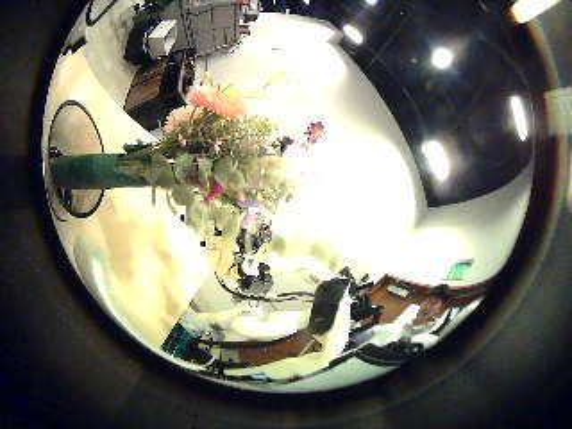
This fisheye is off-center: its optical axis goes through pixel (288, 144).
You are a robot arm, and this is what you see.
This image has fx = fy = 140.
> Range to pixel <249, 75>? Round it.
6 ft
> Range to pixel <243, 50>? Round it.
6 ft
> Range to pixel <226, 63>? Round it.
6 ft
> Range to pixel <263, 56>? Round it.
6 ft
